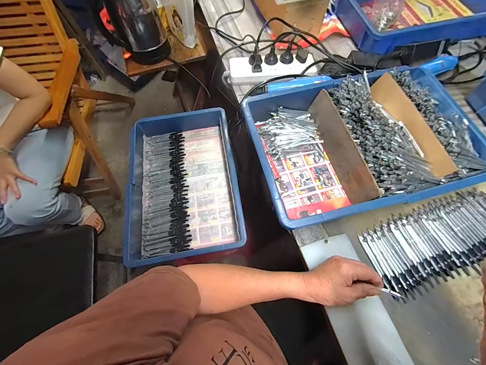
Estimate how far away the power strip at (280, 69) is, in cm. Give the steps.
Edge pixels: (229, 71), (316, 67)
Real size ≈ 23.9 cm
Size in the image = √((316 − 229)² + (71 − 67)²) = 87 px
Focal length ≈ 200 px
Depth = focal length × real size / size in the image = 200 × 23.9 / 87 = 54.9 cm
